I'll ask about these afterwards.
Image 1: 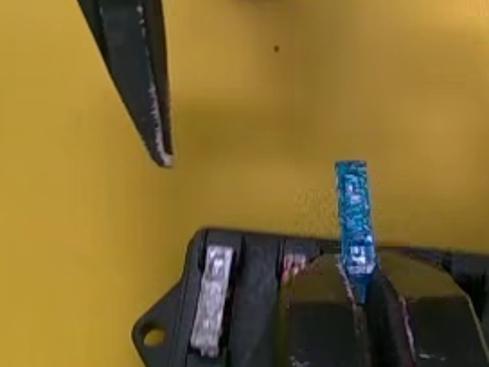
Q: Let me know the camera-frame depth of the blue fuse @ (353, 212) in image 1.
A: 101 mm
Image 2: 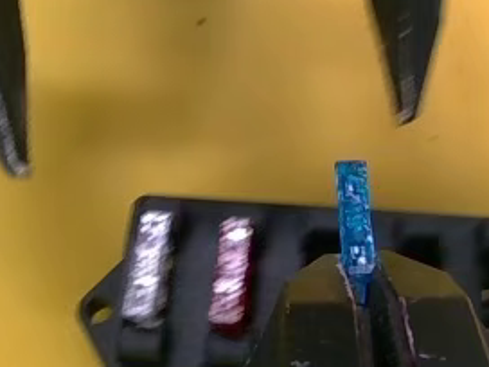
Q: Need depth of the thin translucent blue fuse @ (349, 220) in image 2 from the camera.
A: 102 mm
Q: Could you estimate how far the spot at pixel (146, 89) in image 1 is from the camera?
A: 132 mm
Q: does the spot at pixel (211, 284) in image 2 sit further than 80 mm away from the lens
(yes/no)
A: yes
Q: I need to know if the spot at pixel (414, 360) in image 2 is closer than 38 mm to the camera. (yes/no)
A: no
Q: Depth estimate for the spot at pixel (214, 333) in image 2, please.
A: 127 mm
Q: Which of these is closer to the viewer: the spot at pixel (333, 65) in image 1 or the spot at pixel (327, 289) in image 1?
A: the spot at pixel (327, 289) in image 1
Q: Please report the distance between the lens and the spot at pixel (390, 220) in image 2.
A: 134 mm
